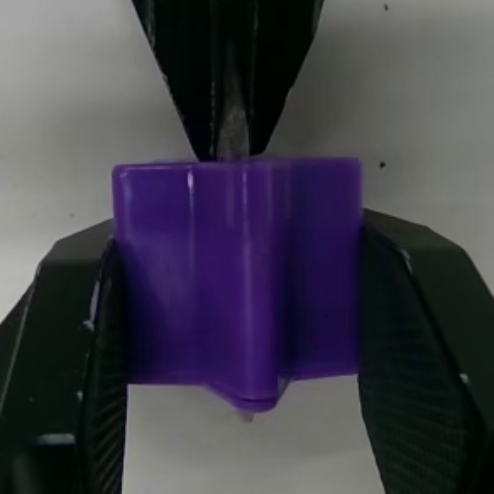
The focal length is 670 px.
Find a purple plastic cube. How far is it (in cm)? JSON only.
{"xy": [237, 266], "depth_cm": 7.8}
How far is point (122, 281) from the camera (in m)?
0.083
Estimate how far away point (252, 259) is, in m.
0.078
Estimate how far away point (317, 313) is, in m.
0.082
